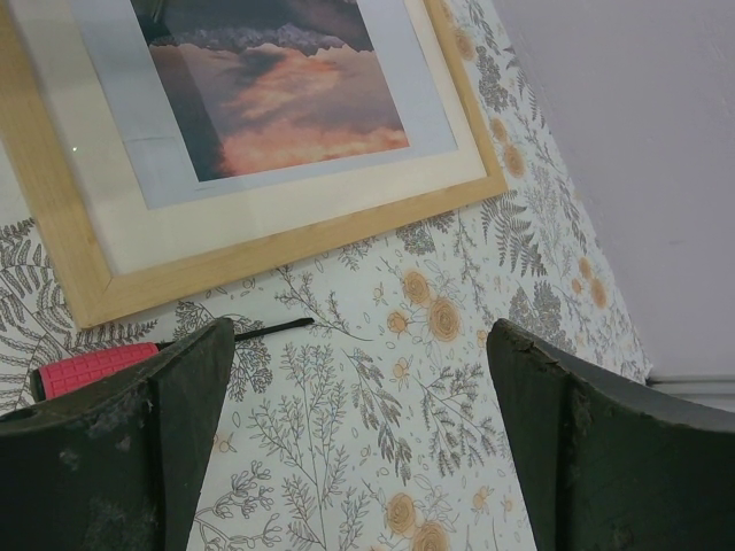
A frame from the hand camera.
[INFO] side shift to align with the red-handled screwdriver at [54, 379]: 5.6 in left
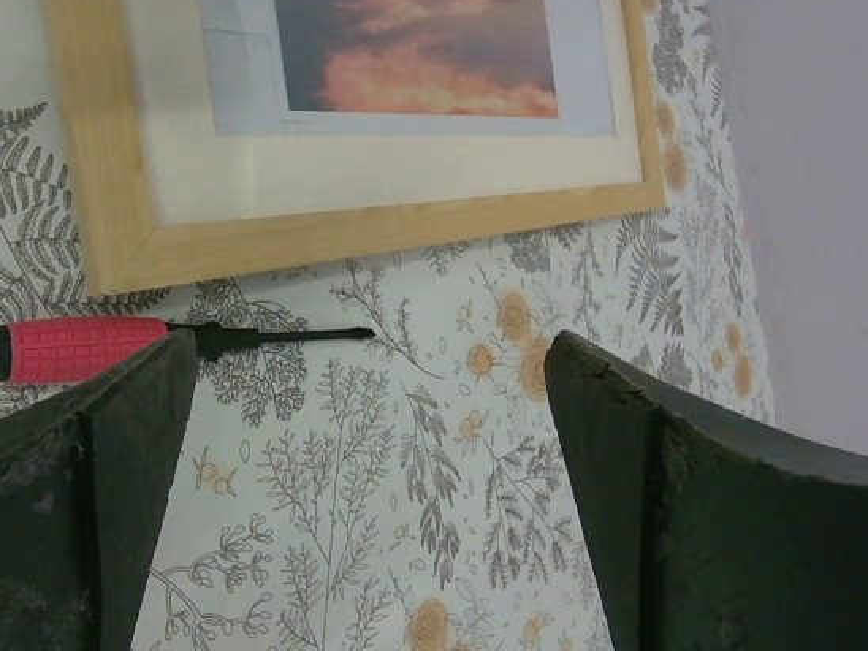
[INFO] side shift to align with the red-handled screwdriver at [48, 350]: 4.1 in left
